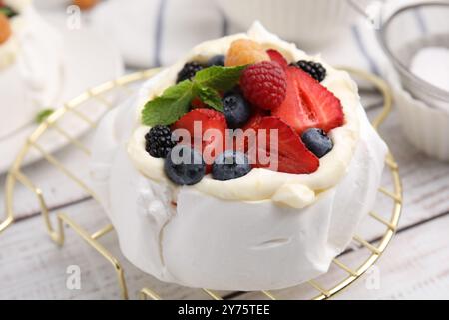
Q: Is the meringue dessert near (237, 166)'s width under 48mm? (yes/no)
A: no
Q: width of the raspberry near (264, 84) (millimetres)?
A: Close to 20mm.
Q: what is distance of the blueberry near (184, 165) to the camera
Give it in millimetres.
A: Depth: 420mm.
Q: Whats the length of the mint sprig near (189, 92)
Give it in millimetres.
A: Roughly 49mm at its longest.
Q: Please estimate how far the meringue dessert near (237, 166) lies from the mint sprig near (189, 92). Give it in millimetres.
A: It comes to 43mm.
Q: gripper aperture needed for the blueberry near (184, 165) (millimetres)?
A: Something like 16mm.
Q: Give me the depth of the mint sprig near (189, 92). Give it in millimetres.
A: That's 445mm.
